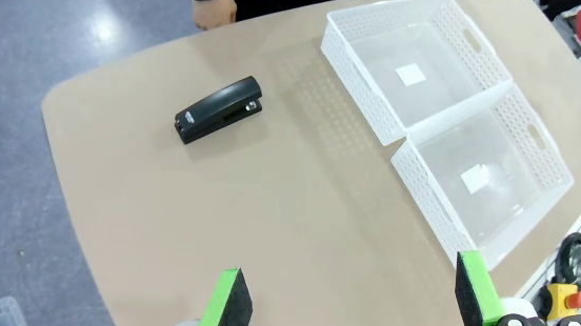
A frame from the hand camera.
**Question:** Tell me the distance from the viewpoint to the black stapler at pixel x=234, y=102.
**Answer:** Around 47 cm.

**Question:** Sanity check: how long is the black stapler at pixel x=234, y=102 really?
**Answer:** I'd put the black stapler at pixel x=234, y=102 at 12 cm.

